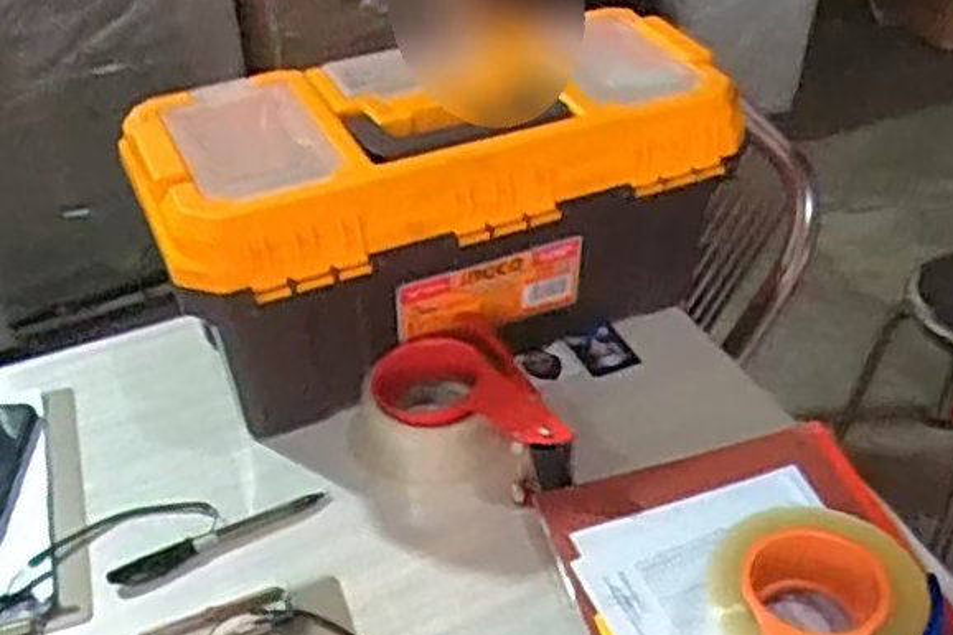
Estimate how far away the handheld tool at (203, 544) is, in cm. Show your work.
Edge pixels: (112, 587), (324, 492)
True size across the view: about 15.5 cm
Size in the image = sqrt((324 - 112)^2 + (587 - 492)^2) = 232 px
Focal length: about 1030 px
Depth = focal length * true size / size in the image = 1030 * 15.5 / 232 = 68.8 cm
